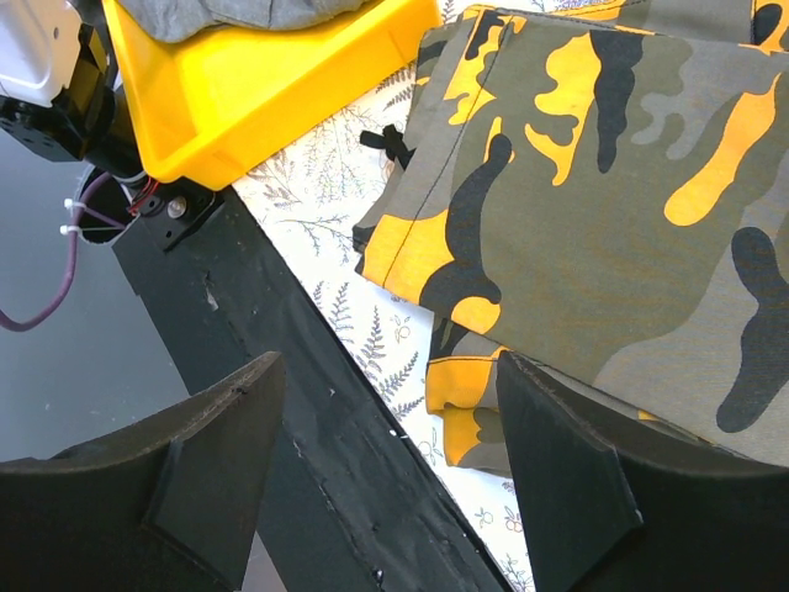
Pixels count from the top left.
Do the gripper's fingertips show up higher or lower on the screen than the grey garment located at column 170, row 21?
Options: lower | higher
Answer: lower
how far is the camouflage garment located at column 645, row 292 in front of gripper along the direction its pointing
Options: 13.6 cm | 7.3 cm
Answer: 7.3 cm
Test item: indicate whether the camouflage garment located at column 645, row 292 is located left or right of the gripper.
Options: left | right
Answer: right
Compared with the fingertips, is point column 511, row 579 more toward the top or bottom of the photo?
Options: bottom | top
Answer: bottom
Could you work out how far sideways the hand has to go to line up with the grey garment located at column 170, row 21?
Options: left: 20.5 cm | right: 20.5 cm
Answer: left: 20.5 cm
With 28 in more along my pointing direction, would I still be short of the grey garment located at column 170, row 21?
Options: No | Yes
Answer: No
